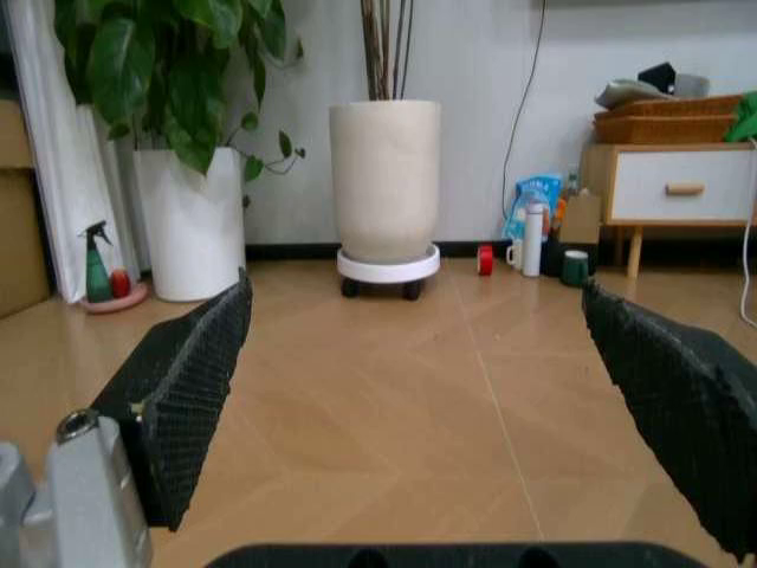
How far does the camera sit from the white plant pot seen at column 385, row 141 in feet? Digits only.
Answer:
4.1
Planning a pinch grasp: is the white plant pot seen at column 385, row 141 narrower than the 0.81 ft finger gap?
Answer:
nope
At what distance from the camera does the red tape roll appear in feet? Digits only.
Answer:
5.2
